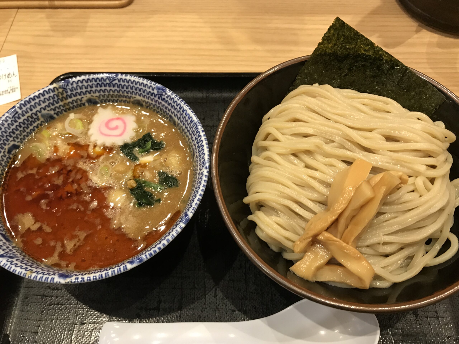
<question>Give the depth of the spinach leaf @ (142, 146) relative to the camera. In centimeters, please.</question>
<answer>Roughly 24.9 cm.</answer>
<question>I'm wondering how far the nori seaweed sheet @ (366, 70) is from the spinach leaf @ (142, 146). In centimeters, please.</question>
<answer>About 15.6 cm apart.</answer>
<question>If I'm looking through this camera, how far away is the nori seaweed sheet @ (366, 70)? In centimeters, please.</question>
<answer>It's about 24.2 cm away.</answer>
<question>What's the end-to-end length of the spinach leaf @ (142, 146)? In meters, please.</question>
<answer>close to 0.030 m</answer>
